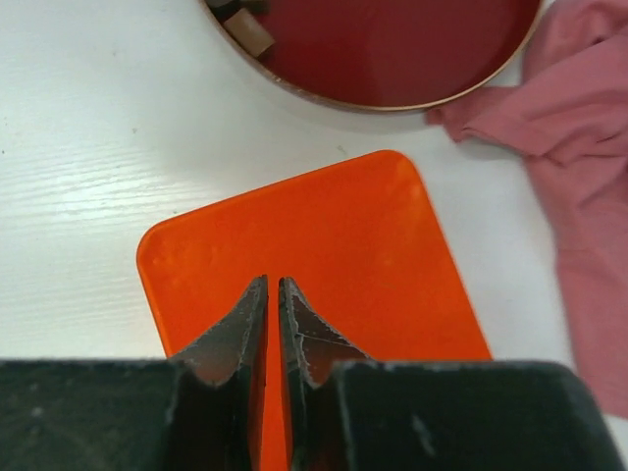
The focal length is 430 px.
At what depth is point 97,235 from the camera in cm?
29.4

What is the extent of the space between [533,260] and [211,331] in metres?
0.33

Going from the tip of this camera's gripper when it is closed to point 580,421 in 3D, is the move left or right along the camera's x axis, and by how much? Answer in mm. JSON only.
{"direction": "right", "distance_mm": 35}

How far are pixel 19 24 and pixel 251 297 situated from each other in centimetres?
33.2

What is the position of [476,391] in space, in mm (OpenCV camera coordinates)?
(13, 12, 34)

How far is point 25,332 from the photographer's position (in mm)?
276

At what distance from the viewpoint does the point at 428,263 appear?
27.0 centimetres

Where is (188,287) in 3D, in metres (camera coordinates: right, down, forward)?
(-0.073, 0.030, 0.241)

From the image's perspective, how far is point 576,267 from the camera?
13.53 inches

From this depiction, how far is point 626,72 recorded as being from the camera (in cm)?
32.5

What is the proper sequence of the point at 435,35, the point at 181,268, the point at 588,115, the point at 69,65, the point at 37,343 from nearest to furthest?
the point at 181,268 < the point at 37,343 < the point at 69,65 < the point at 588,115 < the point at 435,35

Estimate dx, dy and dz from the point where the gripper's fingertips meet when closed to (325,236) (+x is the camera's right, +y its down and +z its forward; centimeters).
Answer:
(2.1, -1.6, 11.2)

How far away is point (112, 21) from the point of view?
317 mm

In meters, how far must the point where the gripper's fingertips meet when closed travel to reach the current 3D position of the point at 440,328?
0.15

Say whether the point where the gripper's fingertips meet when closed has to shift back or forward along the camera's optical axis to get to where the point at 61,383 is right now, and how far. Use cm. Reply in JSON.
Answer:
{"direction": "back", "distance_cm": 11.7}

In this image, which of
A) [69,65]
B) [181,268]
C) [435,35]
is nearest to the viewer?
[181,268]

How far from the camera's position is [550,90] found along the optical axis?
32.3 cm

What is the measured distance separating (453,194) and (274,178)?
144 millimetres

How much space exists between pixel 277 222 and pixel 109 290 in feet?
0.45

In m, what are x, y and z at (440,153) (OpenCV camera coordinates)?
(0.101, -0.066, 0.352)

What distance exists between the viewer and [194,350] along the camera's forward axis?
0.08m

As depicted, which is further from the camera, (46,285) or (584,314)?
(584,314)

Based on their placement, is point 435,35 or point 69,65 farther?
point 435,35

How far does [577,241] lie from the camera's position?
1.102 ft

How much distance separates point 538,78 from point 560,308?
178 millimetres

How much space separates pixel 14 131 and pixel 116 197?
9.0 centimetres

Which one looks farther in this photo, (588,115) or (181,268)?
(588,115)
